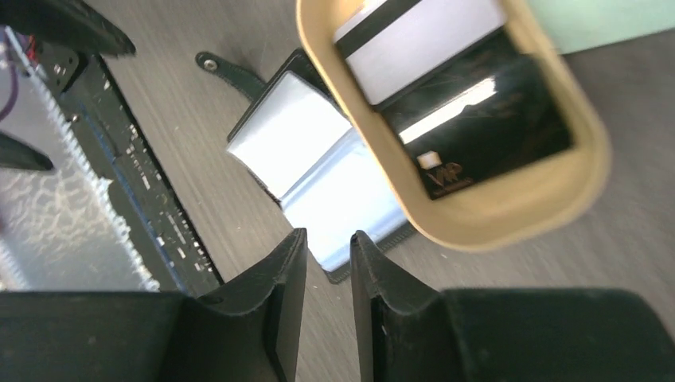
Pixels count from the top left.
How much does the wrist need to advance for the fingertips to be even with the tan tray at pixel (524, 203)? 4 cm
What side-to-side motion aligns the claw with the tan tray? right: 12 cm
